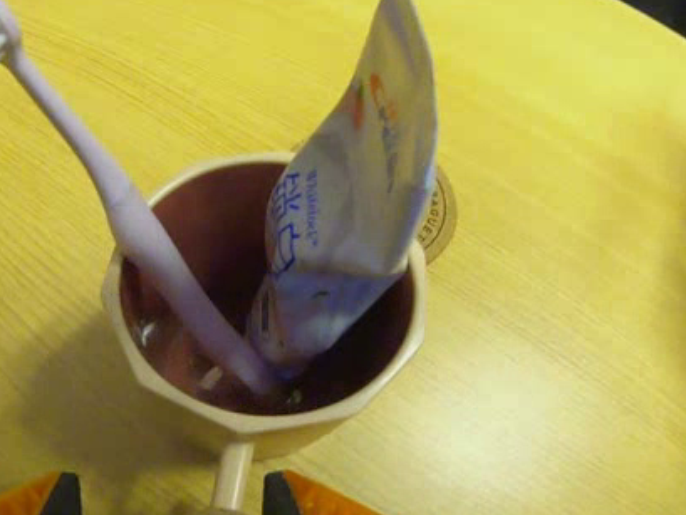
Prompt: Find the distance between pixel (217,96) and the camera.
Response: around 0.28 m

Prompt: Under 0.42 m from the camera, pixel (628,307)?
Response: yes

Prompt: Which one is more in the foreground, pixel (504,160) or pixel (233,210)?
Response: pixel (233,210)

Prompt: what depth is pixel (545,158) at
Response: around 0.30 m

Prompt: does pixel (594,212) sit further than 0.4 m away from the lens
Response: no

